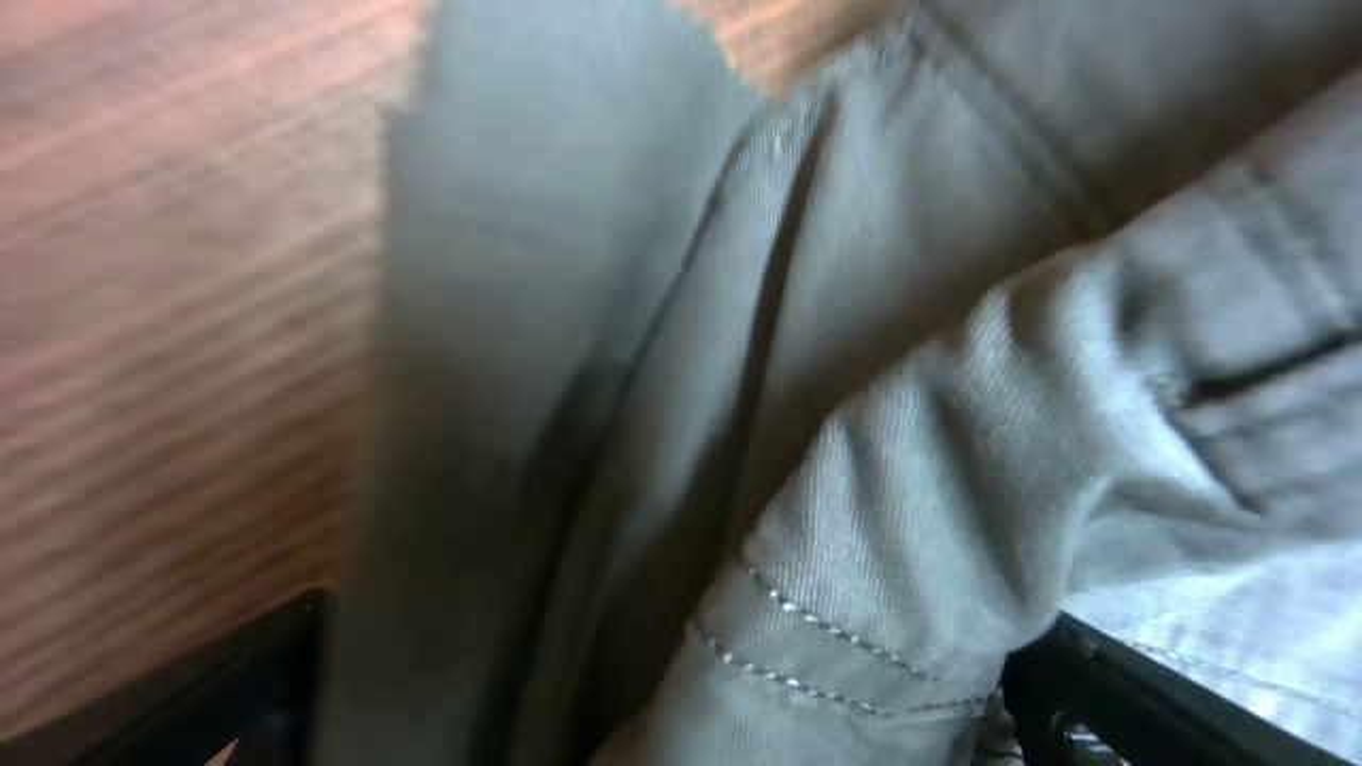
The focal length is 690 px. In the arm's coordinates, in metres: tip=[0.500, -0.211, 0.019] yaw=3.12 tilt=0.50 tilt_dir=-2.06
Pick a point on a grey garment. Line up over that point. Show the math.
Grey garment: pixel (692, 258)
Spot straight below the gripper: (651, 591)
Offset right in the picture: about 0.008 m
Offset up in the picture: about 0.055 m
Picture right, in the arm's axes = (cos(yaw), sin(yaw)) = (cos(3.12), sin(3.12)) = (-1.000, 0.022)
Picture up, in the arm's axes = (-sin(yaw), cos(yaw)) = (-0.022, -1.000)
Move = offset right * picture right + offset up * picture up = 0.008 * (-1.000, 0.022) + 0.055 * (-0.022, -1.000) = (-0.009, -0.055) m
New position = tip + move = (0.500, -0.211) + (-0.009, -0.055) = (0.491, -0.266) m
Distance to move = sqrt((-0.009)^2 + (-0.055)^2) = 0.056 m
Lined up before the move (within 0.02 m)? 0.056 >= 0.02, so no
